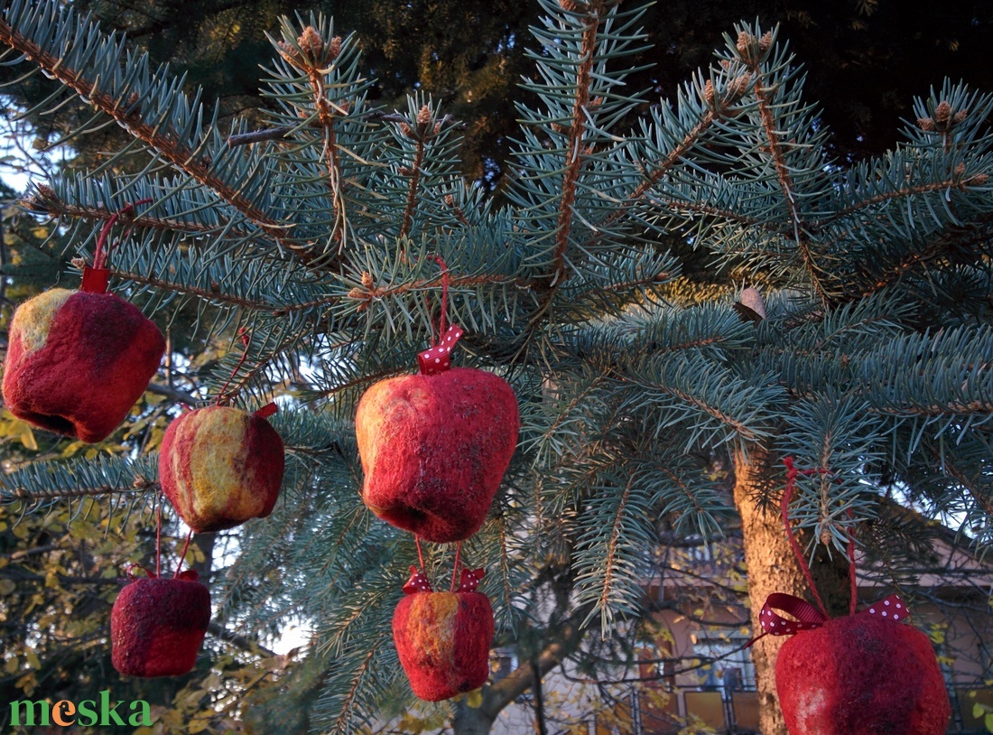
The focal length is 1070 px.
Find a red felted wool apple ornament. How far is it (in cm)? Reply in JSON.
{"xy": [437, 443], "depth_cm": 44.6}
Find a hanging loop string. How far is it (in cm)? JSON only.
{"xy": [790, 528], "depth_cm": 53.4}
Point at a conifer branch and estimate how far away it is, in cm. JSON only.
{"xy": [784, 168], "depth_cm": 59.1}
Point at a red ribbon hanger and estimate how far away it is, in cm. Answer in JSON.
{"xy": [802, 606], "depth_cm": 52.5}
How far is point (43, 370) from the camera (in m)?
0.476
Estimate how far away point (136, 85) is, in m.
0.431
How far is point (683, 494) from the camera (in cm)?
63.9
